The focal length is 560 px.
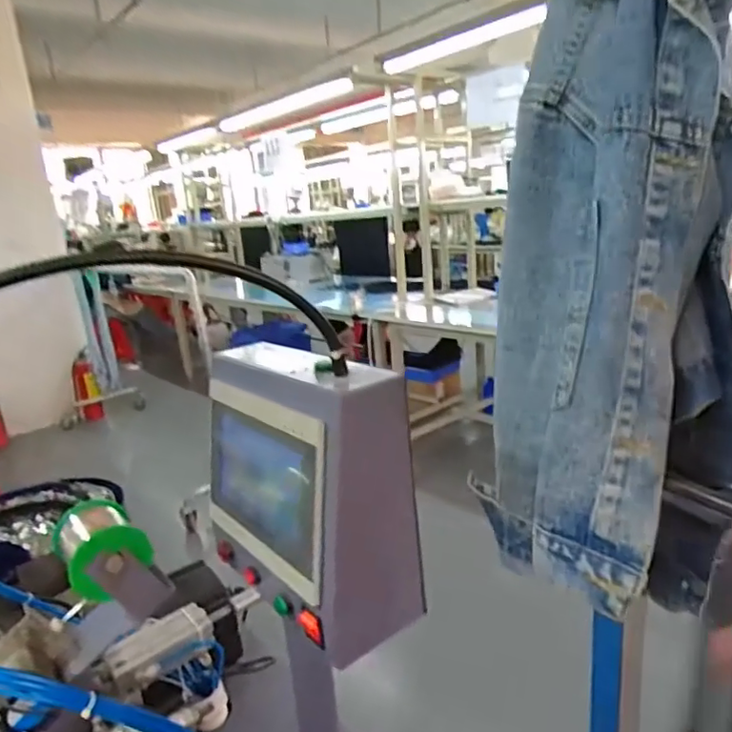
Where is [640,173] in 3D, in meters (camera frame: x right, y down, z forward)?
(0.194, -0.136, 0.399)

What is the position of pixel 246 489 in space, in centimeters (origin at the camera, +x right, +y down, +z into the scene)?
(-11.1, 11.5, 52.4)

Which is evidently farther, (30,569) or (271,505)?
(30,569)

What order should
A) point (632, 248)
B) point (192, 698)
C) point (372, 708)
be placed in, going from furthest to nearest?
point (372, 708) > point (192, 698) > point (632, 248)

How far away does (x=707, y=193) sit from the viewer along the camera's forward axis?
415 millimetres

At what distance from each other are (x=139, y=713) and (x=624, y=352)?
1.704 ft

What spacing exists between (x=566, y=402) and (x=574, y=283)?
0.306 feet

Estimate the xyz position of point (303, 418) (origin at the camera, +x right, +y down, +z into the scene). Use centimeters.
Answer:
(-4.9, 4.1, 44.2)

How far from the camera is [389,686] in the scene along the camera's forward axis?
1.516m

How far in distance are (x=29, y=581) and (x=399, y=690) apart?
3.537 ft

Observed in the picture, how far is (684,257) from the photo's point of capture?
1.379ft

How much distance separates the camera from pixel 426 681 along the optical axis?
5.052 ft

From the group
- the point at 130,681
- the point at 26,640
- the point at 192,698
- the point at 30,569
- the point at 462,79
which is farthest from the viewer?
the point at 462,79

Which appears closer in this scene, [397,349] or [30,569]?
[30,569]

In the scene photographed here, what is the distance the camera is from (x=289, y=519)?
0.465m

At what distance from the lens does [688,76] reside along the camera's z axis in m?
0.396

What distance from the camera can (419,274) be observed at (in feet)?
8.779

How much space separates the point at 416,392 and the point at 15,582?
89.21 inches

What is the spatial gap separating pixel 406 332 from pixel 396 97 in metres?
1.074

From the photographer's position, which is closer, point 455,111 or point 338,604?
point 338,604

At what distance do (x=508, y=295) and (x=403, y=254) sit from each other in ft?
6.899

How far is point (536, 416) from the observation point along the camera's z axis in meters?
0.522

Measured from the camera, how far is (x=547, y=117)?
0.469m
